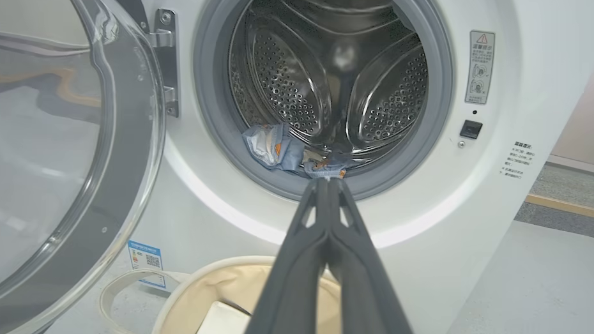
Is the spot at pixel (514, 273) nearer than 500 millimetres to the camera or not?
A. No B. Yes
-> A
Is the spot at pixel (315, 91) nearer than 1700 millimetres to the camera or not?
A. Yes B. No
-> A
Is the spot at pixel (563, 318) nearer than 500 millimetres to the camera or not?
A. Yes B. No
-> B
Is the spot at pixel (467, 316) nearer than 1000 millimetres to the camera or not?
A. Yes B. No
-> A
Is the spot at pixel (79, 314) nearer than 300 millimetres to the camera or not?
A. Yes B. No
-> B
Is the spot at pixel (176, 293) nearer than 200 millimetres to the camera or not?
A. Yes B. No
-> B
